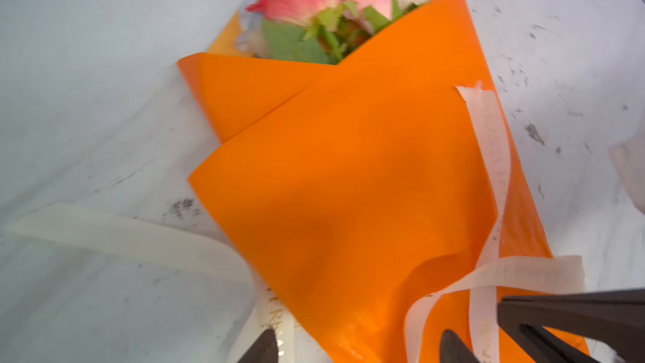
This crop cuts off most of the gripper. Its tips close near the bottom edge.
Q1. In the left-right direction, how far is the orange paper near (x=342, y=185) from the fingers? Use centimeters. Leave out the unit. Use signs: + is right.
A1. -1.1

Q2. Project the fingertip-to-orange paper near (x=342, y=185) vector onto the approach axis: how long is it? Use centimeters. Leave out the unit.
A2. 11.6

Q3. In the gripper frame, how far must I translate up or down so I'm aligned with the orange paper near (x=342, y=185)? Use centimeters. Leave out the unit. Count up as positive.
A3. 0.7

